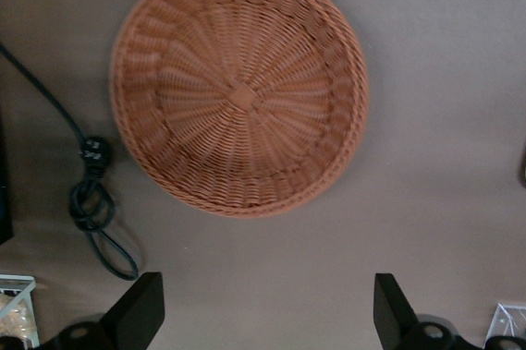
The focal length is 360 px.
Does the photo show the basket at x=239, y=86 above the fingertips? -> Yes.
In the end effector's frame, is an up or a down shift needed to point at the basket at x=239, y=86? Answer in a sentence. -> In gripper coordinates, pointing straight at the basket at x=239, y=86 requires the gripper to move up.
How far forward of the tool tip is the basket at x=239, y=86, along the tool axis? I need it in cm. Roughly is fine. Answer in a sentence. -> The fingertips would draw level with the basket at x=239, y=86 after a forward move of 30 centimetres.
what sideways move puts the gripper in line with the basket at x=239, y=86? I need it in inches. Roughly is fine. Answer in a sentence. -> In the left-right direction, the basket at x=239, y=86 is displaced from the claw by 2 inches left.
